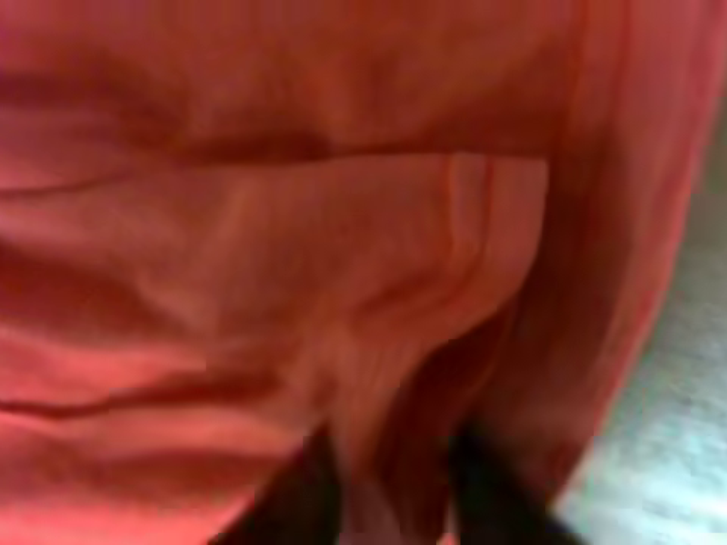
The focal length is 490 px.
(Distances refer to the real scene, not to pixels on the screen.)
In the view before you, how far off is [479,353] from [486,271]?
16 mm

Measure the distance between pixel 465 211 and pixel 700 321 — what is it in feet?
0.153

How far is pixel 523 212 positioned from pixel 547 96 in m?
0.023

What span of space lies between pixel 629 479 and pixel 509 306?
4.0 cm

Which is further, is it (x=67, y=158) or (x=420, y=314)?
(x=67, y=158)

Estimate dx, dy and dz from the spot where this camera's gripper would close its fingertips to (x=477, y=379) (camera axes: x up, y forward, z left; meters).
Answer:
(0.014, 0.001, -0.016)

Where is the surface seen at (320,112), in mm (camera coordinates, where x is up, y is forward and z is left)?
(33, 103, 9)

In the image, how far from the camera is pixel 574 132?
0.297ft

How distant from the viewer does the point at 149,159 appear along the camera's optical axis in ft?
0.385

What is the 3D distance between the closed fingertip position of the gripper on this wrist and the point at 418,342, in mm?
21

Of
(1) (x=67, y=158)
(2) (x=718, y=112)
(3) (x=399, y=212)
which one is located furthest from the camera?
(1) (x=67, y=158)

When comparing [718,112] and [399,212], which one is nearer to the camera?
[718,112]

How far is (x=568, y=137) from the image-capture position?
0.091 m

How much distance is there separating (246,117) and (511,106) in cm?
5.6

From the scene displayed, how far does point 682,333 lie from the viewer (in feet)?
0.280

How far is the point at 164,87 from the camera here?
0.112 metres

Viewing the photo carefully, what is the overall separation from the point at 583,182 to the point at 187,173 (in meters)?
0.086

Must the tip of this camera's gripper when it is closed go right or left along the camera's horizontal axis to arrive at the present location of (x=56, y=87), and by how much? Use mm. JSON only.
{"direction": "left", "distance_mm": 78}

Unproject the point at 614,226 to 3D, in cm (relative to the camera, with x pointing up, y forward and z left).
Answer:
(0.9, 8.8, -4.7)

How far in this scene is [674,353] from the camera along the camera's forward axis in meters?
0.087

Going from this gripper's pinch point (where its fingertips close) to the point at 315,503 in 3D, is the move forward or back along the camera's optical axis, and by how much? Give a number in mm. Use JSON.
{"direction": "back", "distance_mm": 28}

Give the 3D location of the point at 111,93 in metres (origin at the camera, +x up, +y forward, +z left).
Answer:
(0.041, 0.116, 0.058)

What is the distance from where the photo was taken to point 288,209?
0.109 meters

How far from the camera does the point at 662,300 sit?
8.7 centimetres

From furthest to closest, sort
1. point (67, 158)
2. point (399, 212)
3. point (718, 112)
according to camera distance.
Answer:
point (67, 158) → point (399, 212) → point (718, 112)

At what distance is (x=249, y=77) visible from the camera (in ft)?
0.344
